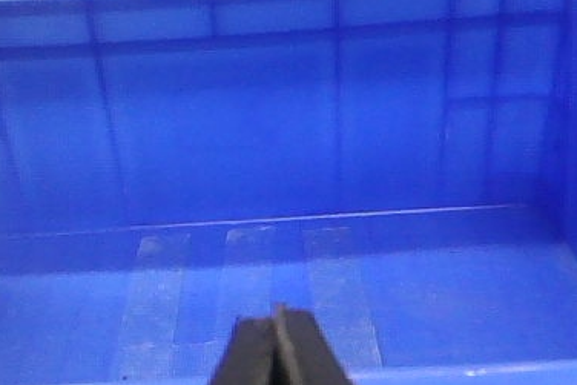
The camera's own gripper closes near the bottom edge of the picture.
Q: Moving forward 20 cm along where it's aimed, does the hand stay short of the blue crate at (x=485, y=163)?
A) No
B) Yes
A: B
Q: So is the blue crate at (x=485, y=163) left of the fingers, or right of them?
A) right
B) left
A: A
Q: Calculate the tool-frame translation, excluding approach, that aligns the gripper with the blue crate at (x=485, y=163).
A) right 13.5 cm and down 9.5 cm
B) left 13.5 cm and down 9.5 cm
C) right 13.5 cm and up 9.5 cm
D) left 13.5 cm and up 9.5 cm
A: A
